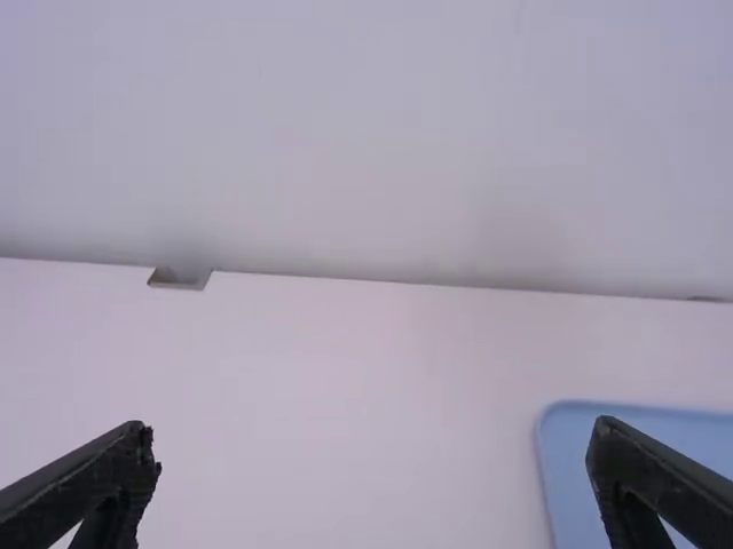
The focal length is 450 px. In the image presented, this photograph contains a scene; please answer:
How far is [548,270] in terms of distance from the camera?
0.484 metres

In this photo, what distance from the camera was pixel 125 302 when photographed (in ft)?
1.521

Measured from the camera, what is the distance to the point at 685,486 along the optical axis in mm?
66

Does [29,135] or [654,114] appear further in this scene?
[29,135]

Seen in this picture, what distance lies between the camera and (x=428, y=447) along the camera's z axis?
351mm

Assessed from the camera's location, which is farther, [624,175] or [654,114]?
[624,175]

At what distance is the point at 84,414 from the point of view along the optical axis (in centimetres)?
37.1

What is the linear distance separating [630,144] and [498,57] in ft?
0.462

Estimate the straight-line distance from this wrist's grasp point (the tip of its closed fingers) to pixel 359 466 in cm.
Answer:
26.9

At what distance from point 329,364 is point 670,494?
35.3cm

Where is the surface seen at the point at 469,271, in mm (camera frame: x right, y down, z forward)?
(111, -9, 496)

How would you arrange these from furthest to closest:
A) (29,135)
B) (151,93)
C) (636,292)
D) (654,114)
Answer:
(636,292) > (29,135) > (151,93) > (654,114)

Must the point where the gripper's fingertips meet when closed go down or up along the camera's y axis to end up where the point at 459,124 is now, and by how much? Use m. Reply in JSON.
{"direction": "up", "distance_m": 0.168}

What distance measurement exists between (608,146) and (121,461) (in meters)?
0.421

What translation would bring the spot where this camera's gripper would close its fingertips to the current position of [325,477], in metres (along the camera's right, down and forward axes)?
(-0.032, 0.113, 0.240)

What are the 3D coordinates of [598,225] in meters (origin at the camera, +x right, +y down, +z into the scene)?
(0.228, -0.053, 0.441)

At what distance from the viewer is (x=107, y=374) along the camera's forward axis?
0.399 metres

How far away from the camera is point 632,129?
1.222 feet

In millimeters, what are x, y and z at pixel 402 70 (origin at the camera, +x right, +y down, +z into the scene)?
(28, -167, 356)

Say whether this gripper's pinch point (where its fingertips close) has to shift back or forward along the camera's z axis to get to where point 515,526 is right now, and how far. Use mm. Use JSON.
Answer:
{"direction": "forward", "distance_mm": 215}

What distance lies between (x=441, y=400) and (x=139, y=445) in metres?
0.319

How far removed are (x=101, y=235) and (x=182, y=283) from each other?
0.105m

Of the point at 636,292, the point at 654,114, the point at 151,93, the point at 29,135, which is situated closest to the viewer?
the point at 654,114

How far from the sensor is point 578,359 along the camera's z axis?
1.354ft

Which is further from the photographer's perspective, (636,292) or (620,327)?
(636,292)

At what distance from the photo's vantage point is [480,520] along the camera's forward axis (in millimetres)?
312

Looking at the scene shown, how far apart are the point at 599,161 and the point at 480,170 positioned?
0.339 feet
